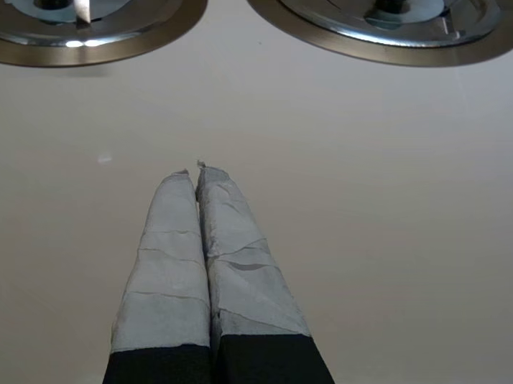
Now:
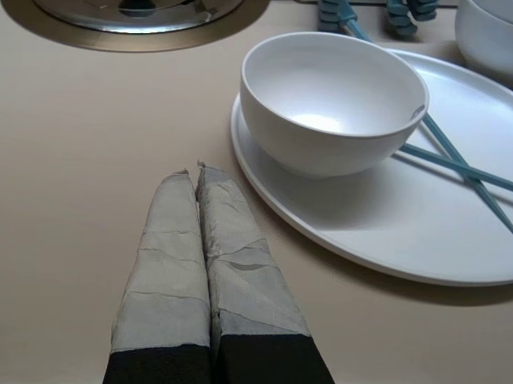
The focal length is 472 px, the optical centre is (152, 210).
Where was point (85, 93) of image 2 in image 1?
[413, 109]
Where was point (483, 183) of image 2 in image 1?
out of view
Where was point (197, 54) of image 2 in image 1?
[492, 68]
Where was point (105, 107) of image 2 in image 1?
[443, 123]
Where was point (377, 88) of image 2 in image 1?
out of view
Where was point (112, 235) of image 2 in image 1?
out of view
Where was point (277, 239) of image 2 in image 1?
out of view
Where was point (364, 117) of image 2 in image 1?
out of view
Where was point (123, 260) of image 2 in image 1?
out of view
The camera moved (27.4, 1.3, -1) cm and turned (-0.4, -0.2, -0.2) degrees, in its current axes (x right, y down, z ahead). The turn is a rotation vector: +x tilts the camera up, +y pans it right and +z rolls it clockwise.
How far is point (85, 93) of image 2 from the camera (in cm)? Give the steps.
Same point in image 1: (413, 109)
Lens distortion: small
With the camera's turn undone = (413, 109) rotated by (0.4, 0.2, 0.2) degrees = (416, 106)
Disparity in x = 416 − 85 = 331 px
Pixels from centre = 416 − 152 = 264 px
Depth = (focal length × move right − pixels from centre × move ahead) ÷ disparity = (472 × 27.4 − 264 × (-1)) ÷ 331 = (12932.8 − (-264)) ÷ 331 = 13196.8 ÷ 331 = 39.9 cm
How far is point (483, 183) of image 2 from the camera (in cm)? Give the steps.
Same point in image 1: out of view, so can't triangulate
Estimated depth ≈ 32.1 cm
